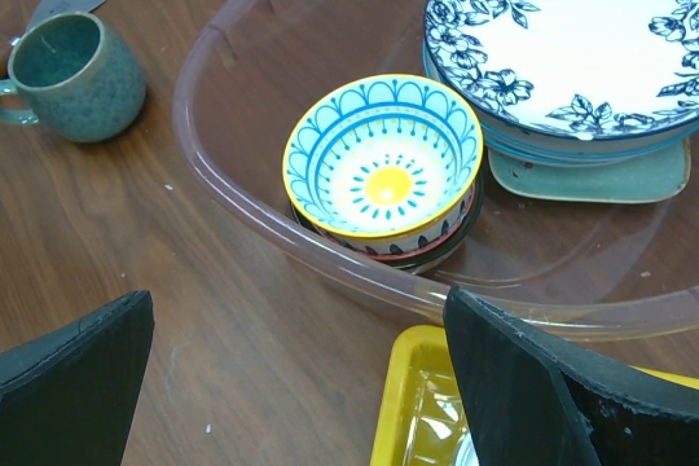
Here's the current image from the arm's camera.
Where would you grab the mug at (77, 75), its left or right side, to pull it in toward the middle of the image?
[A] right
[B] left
A
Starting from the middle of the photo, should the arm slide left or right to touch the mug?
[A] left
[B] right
A
